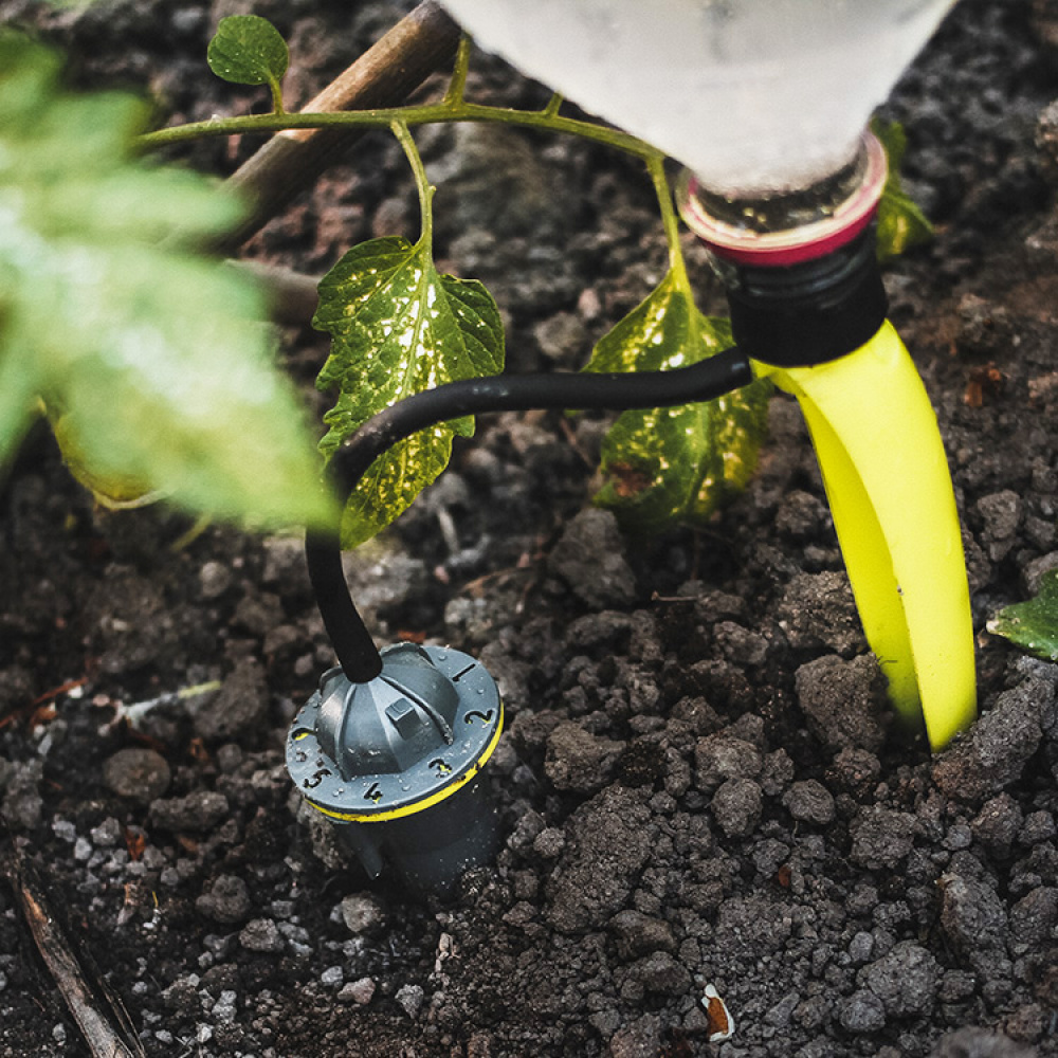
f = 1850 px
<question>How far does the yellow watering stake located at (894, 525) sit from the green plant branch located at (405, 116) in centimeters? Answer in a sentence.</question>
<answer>My estimate is 11.0 centimeters.</answer>
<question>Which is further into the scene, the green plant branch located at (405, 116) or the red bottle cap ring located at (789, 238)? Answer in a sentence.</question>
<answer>The green plant branch sits farther back.</answer>
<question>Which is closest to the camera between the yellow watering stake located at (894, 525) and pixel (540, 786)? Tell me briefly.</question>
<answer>Closer: the yellow watering stake located at (894, 525)</answer>
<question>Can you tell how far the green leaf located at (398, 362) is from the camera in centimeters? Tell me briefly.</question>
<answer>About 31.1 centimeters from the camera.</answer>
